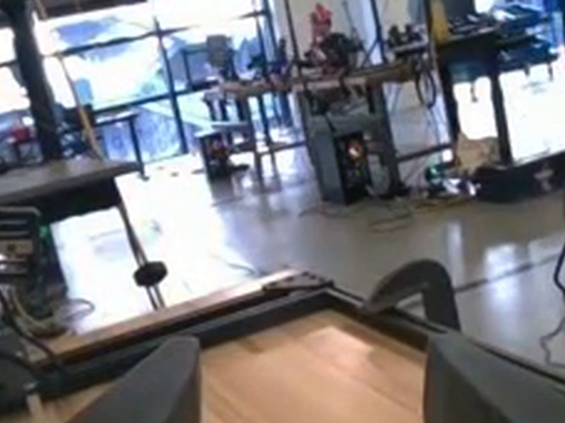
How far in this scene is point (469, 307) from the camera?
310.1cm

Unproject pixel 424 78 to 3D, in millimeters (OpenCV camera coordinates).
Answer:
(876, -828, 5116)

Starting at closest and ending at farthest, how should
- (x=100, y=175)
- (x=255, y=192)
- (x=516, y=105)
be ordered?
(x=100, y=175) < (x=516, y=105) < (x=255, y=192)

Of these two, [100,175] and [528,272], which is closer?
[100,175]

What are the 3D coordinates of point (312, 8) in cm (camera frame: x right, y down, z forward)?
(20.5, -144.8, 583.8)

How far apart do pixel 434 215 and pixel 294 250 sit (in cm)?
82.1

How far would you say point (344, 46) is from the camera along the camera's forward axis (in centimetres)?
554.8

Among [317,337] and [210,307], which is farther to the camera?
[210,307]

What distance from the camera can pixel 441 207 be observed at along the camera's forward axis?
4.741 meters

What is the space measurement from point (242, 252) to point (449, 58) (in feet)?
5.207

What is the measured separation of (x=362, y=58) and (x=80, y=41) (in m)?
1.927

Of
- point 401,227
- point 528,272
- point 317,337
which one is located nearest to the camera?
point 317,337

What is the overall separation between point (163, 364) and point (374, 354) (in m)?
0.621

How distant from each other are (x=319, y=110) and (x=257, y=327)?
4781mm

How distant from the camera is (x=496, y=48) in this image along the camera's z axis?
464.4cm

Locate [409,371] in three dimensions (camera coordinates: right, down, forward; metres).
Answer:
(0.101, 0.129, 0.651)

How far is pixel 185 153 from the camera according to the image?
5745 millimetres

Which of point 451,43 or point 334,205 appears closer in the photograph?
point 451,43

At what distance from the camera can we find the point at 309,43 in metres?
5.778

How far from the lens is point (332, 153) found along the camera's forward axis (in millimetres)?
5363

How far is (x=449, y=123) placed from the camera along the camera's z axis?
5024mm

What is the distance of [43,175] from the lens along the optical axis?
134.2 centimetres

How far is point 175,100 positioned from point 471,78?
2.060m
